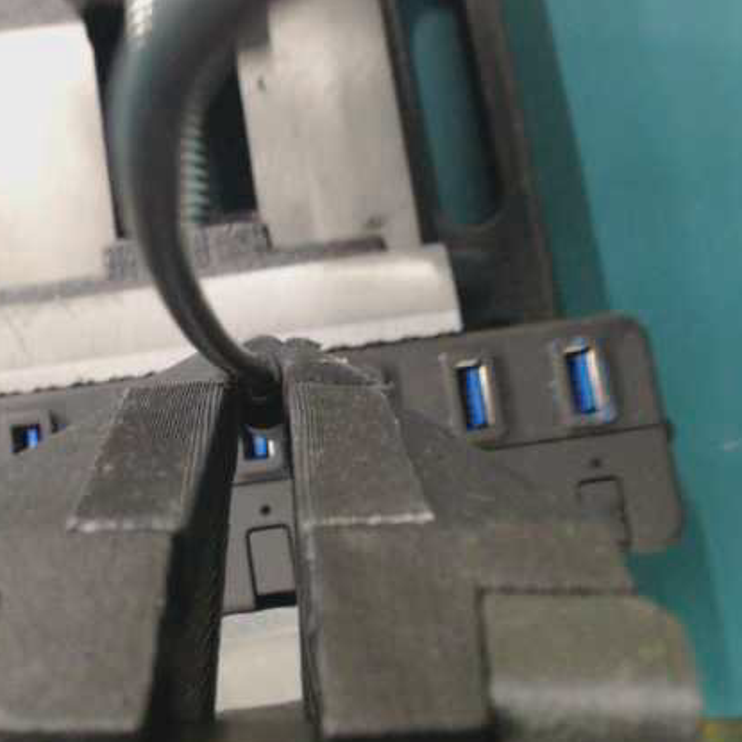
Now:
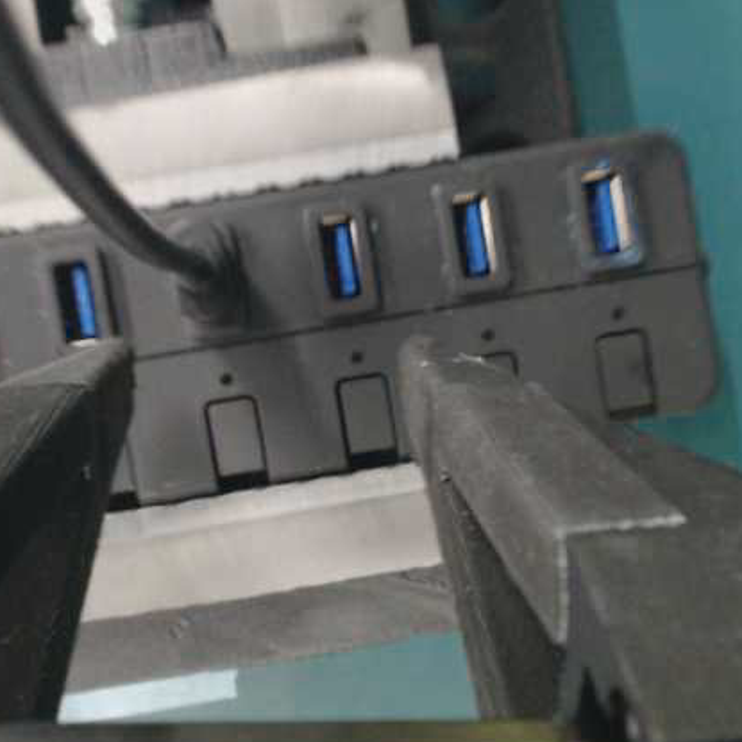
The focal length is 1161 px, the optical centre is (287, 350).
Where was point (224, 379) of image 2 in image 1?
[263, 510]
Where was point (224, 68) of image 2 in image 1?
[270, 257]
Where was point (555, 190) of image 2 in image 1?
[540, 359]
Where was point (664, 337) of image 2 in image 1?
[634, 483]
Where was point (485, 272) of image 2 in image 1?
[483, 426]
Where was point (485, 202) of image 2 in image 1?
[483, 368]
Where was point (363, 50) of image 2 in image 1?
[383, 247]
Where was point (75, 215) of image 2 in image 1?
[145, 368]
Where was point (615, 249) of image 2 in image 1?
[592, 409]
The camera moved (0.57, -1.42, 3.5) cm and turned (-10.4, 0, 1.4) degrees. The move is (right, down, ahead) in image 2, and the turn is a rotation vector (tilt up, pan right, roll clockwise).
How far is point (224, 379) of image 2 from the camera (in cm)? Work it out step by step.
Same point in image 1: (263, 510)
Lens distortion: small
Corrected for the turn = (263, 510) rotated by (10.4, 0, -1.4) degrees = (265, 299)
Shift in y = 299 - 379 = -80 px
Pixels from centre = 299 - 350 = -51 px
Depth = (focal length * move down - pixels from centre * move ahead) / shift = (1161 * (-1.42) - (-51) * 3.5) / (-80) = (-1648.62 - (-178.5)) / (-80) = -1470.12 / (-80) = 18.4 cm
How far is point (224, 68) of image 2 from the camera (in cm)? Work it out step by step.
Same point in image 1: (270, 257)
Lens distortion: small
Corrected for the turn = (270, 257) rotated by (10.4, 0, -1.4) degrees = (264, 40)
Shift in x = 264 - 224 = 40 px
Pixels from centre = 264 - 287 = -23 px
Depth = (focal length * move right - pixels from centre * move ahead) / shift = (1161 * 0.57 - (-23) * 3.5) / 40 = (661.77 - (-80.5)) / 40 = 742.27 / 40 = 18.6 cm
